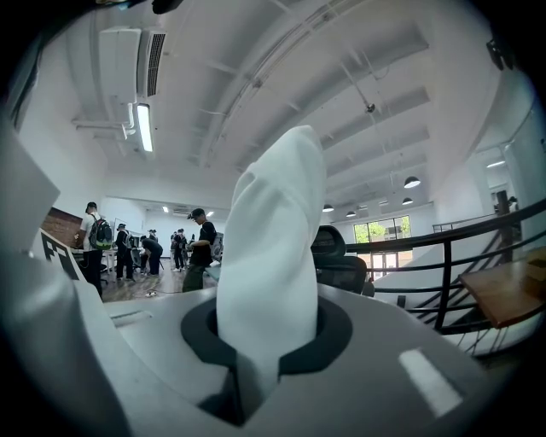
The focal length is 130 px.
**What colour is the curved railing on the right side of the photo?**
The curved railing is black.

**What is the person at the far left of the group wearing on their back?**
That person is wearing a backpack on their back.

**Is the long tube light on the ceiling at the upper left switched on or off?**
The long tube light is switched on.

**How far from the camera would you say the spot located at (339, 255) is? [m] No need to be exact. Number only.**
0.5

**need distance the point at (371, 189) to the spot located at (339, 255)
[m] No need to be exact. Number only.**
6.7

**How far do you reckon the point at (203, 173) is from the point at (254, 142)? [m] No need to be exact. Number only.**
1.9

